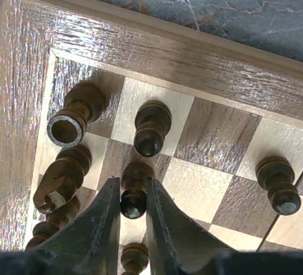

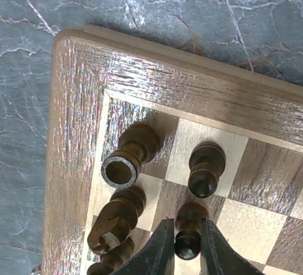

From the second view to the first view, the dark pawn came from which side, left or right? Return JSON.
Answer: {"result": "right"}
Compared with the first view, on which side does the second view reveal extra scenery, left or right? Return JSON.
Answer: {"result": "left"}
